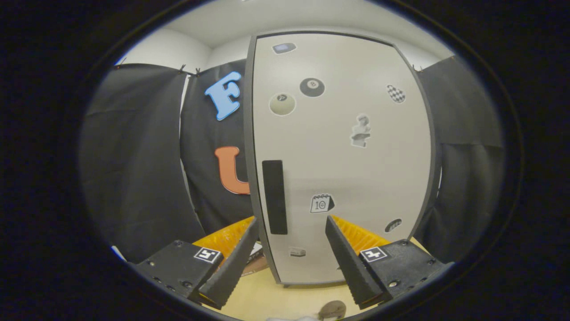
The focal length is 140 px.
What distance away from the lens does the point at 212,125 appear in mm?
822

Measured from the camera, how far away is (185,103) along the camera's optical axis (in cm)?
75.8

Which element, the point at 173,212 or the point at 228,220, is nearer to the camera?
the point at 173,212

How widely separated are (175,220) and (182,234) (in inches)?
5.38

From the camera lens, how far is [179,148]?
755 mm

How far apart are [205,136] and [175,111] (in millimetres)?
335

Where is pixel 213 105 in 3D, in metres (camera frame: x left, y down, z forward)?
(0.514, -0.439, 0.798)

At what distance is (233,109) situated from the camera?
0.79 m

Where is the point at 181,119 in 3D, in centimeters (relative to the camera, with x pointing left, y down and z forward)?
(77.9, -35.1, 76.6)

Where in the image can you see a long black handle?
(274,196)

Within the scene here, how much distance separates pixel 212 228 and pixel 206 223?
66 millimetres

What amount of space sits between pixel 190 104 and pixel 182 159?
461mm

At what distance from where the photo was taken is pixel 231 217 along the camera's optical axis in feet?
2.85

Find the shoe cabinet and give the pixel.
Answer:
(338,146)

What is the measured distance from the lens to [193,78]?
2.459 feet

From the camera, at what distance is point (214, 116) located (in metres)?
0.81

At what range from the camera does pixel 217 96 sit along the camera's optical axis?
0.78 m
